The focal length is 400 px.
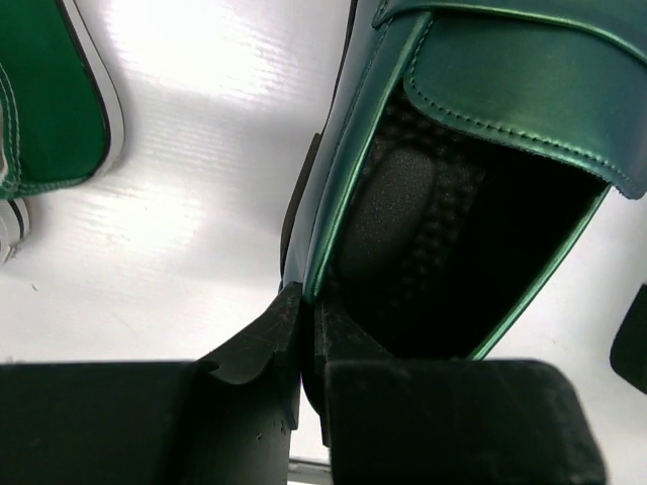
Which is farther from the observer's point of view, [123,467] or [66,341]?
[66,341]

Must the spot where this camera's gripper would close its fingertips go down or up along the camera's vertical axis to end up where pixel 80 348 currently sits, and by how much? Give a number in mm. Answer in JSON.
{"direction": "down", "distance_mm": 51}

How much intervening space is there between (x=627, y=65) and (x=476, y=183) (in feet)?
0.274

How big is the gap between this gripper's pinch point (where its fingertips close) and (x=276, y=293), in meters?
0.123

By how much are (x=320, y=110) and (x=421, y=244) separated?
10.5 cm

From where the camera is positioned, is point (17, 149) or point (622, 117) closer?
point (622, 117)

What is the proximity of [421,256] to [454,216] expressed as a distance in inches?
0.91

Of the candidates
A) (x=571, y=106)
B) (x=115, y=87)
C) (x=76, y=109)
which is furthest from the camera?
(x=115, y=87)

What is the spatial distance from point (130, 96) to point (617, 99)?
0.224 m

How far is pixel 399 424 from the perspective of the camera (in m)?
0.031

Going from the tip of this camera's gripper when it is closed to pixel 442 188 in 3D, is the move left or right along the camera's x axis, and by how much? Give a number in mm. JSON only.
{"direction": "right", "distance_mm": 58}

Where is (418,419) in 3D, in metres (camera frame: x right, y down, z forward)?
(0.007, 0.013, 0.031)

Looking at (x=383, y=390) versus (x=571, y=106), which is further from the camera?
(x=571, y=106)

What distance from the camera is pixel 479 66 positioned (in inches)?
3.70

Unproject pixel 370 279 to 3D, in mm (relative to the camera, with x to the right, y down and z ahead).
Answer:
(21, 15, 187)

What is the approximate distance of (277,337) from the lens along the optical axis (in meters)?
0.092

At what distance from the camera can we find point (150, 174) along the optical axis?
0.768 ft

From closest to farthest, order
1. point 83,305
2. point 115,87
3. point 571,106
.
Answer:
point 571,106 < point 115,87 < point 83,305

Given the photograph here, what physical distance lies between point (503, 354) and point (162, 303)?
0.836 ft

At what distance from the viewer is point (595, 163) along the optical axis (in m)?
0.095

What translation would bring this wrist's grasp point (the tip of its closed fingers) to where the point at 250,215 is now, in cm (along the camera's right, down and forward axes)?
(-4.2, -3.7, 10.0)

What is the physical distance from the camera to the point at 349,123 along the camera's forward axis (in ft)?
0.358

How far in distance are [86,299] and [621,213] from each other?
0.370m

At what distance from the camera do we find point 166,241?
0.248 m

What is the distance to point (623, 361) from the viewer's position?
316 millimetres

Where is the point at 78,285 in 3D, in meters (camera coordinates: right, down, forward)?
(-0.158, 0.024, 0.250)

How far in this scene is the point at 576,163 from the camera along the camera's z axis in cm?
9.5
